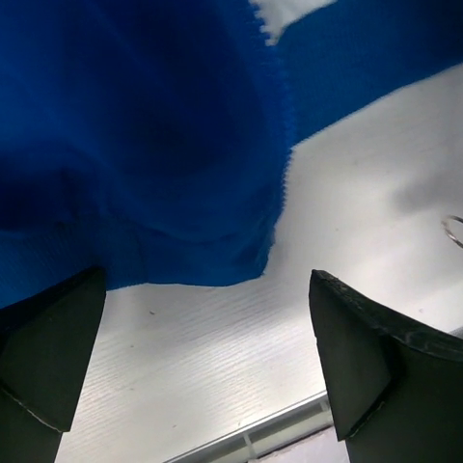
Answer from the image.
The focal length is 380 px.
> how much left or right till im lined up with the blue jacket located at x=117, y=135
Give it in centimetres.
The lateral offset of the blue jacket located at x=117, y=135 from the gripper fingertips is 2.2 centimetres left.
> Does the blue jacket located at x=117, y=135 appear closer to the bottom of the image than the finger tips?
No.
